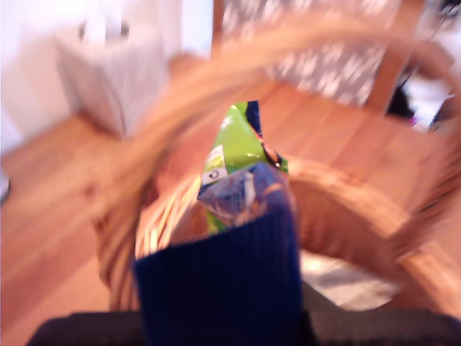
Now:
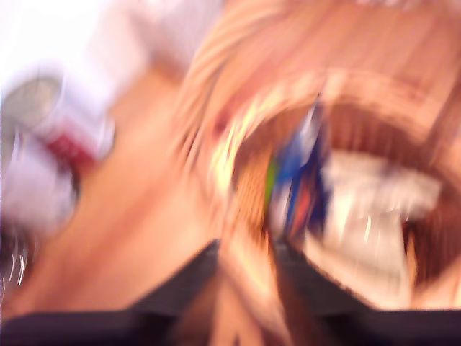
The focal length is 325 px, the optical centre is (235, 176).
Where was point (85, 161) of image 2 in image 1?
out of view
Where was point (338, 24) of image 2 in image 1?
[279, 104]
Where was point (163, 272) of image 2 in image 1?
out of view
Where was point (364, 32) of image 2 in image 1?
[303, 115]
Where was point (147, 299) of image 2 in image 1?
on the gripper
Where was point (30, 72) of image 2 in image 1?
out of view
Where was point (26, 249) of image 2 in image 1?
out of view
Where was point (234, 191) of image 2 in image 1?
hidden
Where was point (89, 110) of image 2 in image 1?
out of view
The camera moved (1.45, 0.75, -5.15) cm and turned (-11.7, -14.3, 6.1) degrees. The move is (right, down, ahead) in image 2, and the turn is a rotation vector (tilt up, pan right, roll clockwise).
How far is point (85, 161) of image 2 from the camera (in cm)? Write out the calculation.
In image 1: out of view, so can't triangulate
Estimated depth: about 45.8 cm
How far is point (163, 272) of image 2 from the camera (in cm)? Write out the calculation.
In image 1: out of view, so can't triangulate
Estimated depth: about 36.7 cm
